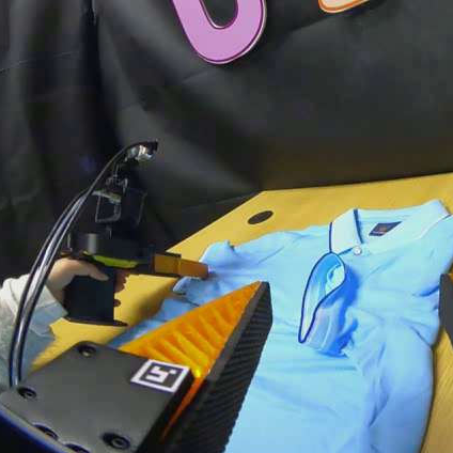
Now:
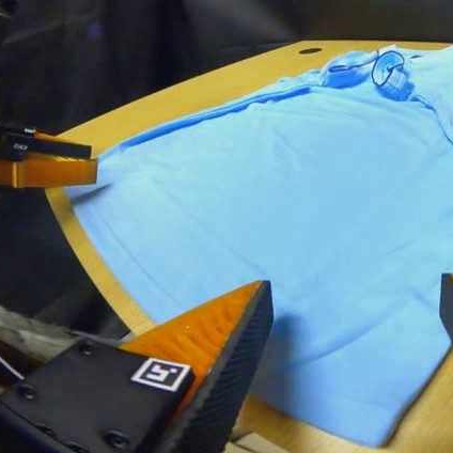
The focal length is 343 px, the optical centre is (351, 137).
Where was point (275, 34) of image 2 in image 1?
[232, 189]
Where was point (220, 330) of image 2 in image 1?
on the gripper
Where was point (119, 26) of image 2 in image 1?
[68, 199]
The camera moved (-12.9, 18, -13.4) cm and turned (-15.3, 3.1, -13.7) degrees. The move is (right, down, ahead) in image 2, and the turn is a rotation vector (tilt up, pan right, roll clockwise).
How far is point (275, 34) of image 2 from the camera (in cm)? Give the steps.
Match in image 1: (232, 189)
Lens distortion: too large to triangulate
Depth by eye ≈ 90.7 cm
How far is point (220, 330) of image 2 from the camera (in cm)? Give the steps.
Match in image 1: it moves with the camera, so can't triangulate
Depth by eye ≈ 9.6 cm
